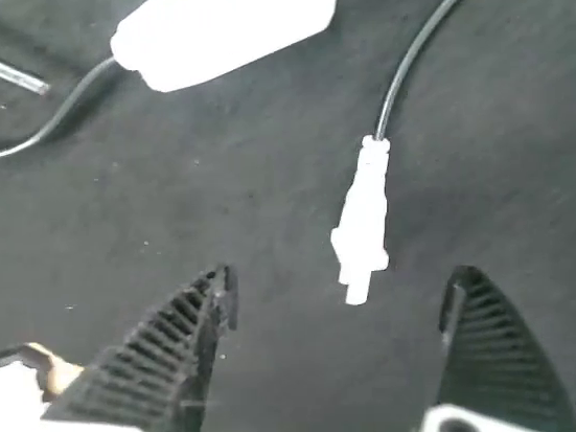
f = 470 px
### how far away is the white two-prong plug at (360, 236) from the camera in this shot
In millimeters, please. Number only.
151

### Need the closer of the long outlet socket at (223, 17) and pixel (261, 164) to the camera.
long outlet socket at (223, 17)

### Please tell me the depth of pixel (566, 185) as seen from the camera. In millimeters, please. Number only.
155

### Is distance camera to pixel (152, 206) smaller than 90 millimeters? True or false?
false

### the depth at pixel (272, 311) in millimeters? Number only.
187

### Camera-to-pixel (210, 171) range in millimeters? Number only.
156

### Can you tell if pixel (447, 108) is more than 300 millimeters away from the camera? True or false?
false

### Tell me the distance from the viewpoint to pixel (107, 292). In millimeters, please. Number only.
186

